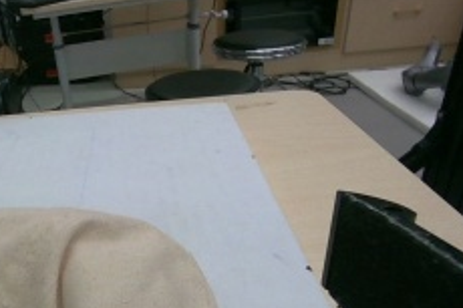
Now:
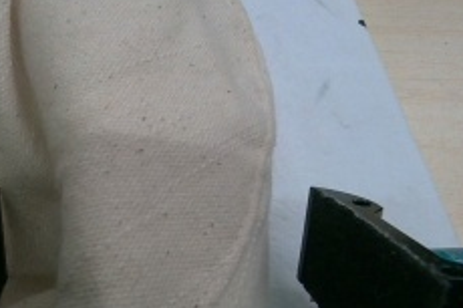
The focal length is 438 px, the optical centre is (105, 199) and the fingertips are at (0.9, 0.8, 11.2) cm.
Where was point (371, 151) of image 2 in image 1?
out of view
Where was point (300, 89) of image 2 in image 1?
out of view
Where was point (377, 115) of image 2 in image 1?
out of view
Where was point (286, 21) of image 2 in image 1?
[252, 271]
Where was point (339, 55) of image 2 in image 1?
[290, 292]
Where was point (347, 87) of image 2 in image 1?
out of view
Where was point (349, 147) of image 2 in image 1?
out of view
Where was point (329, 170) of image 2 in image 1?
out of view
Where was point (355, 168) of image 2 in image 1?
out of view
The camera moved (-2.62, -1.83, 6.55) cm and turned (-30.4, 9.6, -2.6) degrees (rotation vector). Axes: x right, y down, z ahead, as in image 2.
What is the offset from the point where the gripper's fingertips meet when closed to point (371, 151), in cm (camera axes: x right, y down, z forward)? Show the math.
In image 1: out of view, so can't triangulate
Depth by eye: about 12.8 cm
Right of the camera = (x - centre x) * depth / focal length = (371 - 105) * 12.8 / 438 = 7.8 cm
Down from the camera = (y - centre y) * depth / focal length = (151 - 199) * 12.8 / 438 = -1.4 cm
Offset = (right, down, depth) - fingertips = (7.8, -1.4, 12.8) - (0.9, 0.8, 11.2) = (6.9, -2.2, 1.6) cm
Would closing now pinch that exact spot? no
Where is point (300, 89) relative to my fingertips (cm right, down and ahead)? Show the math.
In image 1: out of view, so can't triangulate
Depth by eye: about 13.8 cm
Right of the camera = (x - centre x) * depth / focal length = (300 - 105) * 13.8 / 438 = 6.1 cm
Down from the camera = (y - centre y) * depth / focal length = (89 - 199) * 13.8 / 438 = -3.5 cm
Offset = (right, down, depth) - fingertips = (6.1, -3.5, 13.8) - (0.9, 0.8, 11.2) = (5.2, -4.3, 2.6) cm
Would closing now pinch that exact spot? no
